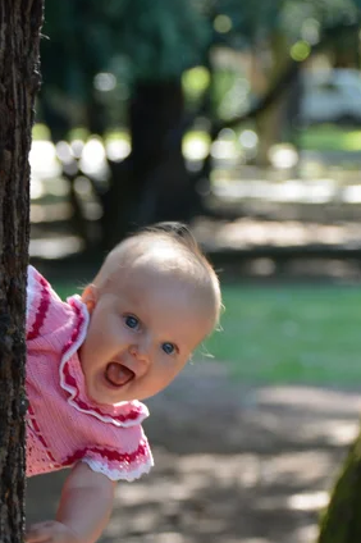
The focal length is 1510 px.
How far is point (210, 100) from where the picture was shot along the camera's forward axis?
2149 cm

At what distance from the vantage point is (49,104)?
1644 centimetres

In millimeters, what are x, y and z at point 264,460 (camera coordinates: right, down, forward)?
(544, 1225, 9763)

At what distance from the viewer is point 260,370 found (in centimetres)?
1322

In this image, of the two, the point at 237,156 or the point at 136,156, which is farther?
the point at 237,156

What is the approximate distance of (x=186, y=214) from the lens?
74.7 feet

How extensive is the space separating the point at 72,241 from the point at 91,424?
18929 millimetres

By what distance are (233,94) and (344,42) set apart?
897 inches

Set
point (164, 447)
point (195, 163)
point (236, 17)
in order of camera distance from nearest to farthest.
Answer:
point (164, 447) < point (236, 17) < point (195, 163)

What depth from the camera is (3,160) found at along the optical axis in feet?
7.66

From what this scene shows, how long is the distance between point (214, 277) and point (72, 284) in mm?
14249

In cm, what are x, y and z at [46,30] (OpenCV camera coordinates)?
(-115, -207, 1300)

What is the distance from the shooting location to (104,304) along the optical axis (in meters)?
2.89

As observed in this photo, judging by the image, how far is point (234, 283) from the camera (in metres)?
18.3

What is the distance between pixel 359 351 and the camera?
47.0ft

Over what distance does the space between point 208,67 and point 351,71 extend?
3999cm

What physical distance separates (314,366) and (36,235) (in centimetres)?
1030

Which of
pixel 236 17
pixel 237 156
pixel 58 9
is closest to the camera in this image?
pixel 58 9

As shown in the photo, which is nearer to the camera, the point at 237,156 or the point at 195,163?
the point at 195,163

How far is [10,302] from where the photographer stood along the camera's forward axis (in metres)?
2.40

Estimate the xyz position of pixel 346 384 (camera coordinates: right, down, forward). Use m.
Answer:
(1.38, 0.94, 12.49)

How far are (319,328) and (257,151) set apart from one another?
2267 cm
